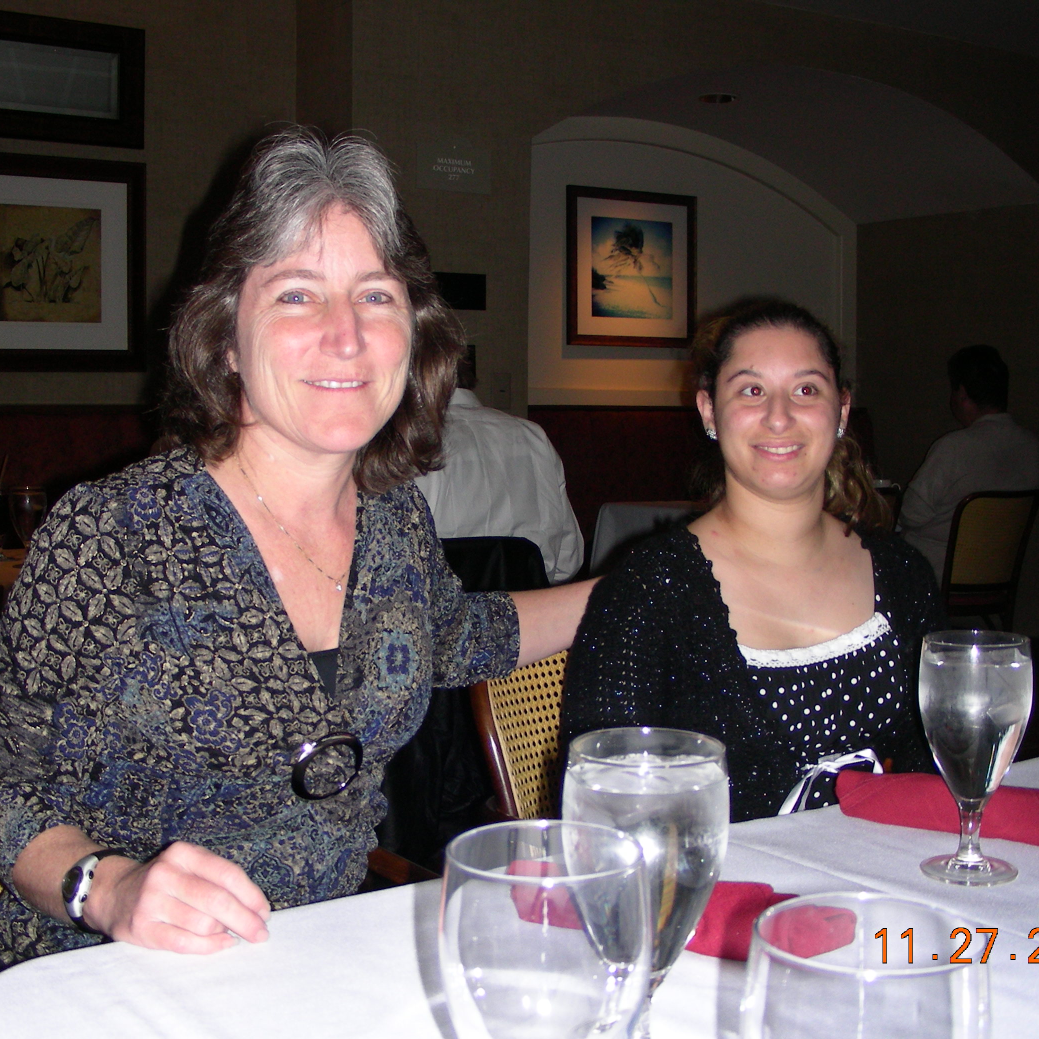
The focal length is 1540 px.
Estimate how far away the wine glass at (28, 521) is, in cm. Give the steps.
Edges: (25, 486), (25, 548)
Physical size ≈ 13.3 cm
Size in the image = 548 - 486 = 62 px
Depth = focal length × physical size / size in the image = 1540 × 13.3 / 62 = 330.4 cm
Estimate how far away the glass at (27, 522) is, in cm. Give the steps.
Edges: (25, 486), (25, 549)
Physical size ≈ 13.4 cm
Size in the image = 549 - 486 = 63 px
Depth = focal length × physical size / size in the image = 1540 × 13.4 / 63 = 327.6 cm
